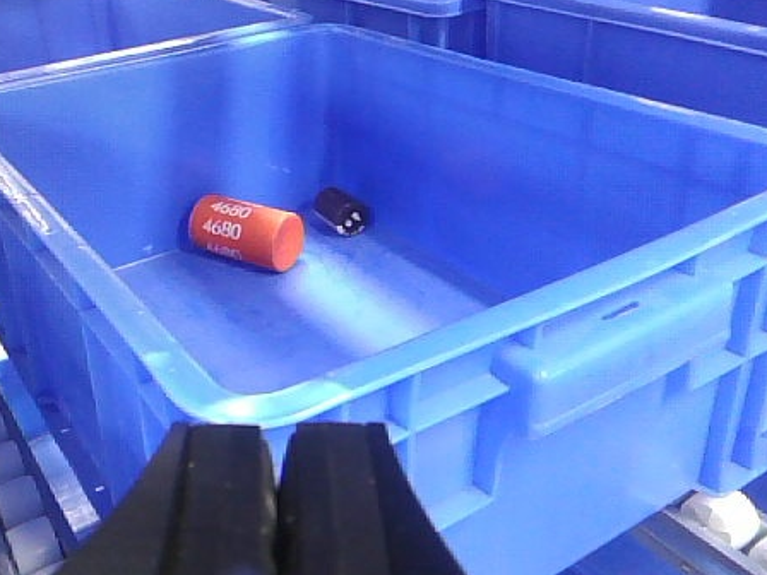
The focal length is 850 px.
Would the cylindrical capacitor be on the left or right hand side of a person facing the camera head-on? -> Right.
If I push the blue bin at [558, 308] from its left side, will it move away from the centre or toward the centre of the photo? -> Away from the centre.
